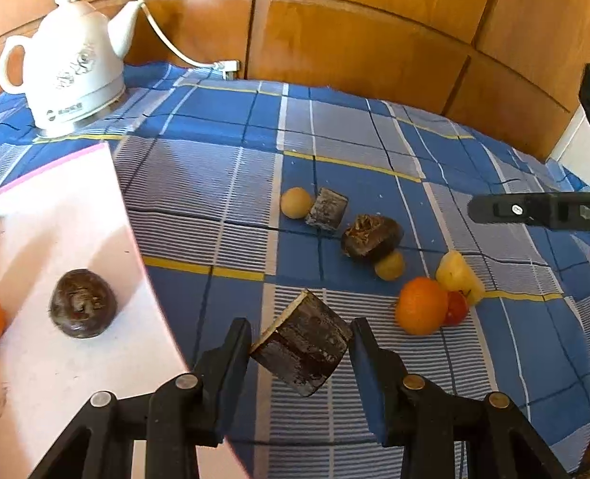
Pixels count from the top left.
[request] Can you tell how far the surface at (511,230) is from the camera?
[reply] 12.1 in
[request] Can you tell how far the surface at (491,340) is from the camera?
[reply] 7.7 in
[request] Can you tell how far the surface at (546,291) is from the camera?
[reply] 9.8 in
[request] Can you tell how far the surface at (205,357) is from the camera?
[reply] 3.4 in
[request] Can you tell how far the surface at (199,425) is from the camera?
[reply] 2.4 in
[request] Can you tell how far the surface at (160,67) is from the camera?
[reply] 16.4 in
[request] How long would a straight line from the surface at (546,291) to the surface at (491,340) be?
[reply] 5.6 in
